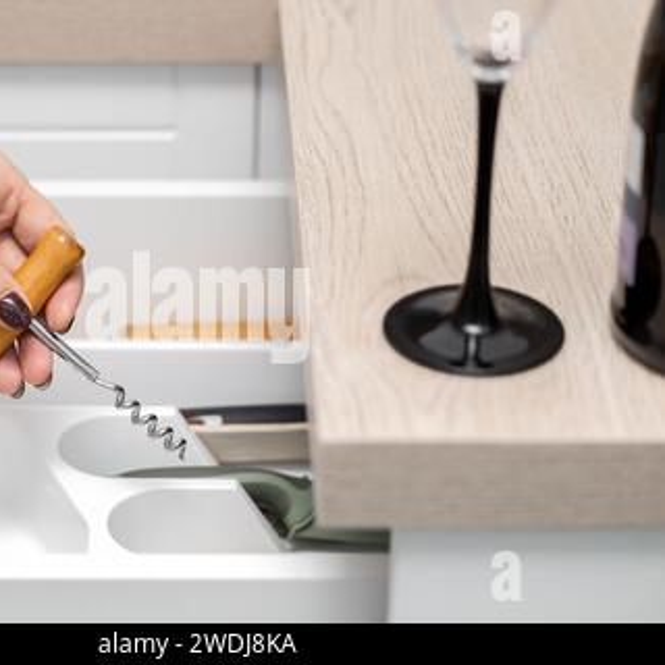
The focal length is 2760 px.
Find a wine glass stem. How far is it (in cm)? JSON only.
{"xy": [481, 242], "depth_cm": 97.8}
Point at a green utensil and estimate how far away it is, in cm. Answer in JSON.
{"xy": [277, 503], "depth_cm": 114.9}
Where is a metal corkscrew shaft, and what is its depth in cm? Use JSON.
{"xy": [117, 389], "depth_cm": 113.9}
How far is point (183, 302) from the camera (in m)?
1.278
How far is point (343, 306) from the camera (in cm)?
101.9
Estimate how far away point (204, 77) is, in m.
1.350
